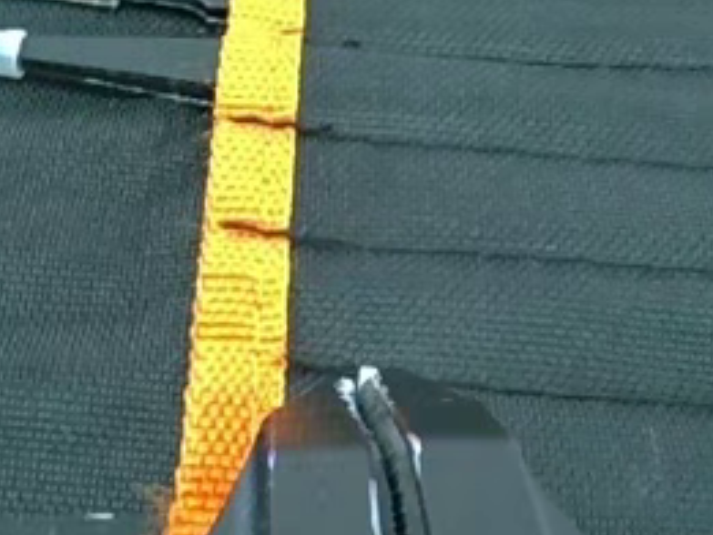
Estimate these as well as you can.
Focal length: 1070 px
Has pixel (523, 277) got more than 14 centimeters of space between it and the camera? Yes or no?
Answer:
No.
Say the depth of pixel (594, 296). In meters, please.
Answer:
0.114
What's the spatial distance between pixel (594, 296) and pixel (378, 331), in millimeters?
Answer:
23
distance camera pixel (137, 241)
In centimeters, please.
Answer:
11.7
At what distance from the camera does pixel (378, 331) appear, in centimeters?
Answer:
11.0
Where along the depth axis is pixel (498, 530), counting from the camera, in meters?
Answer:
0.068
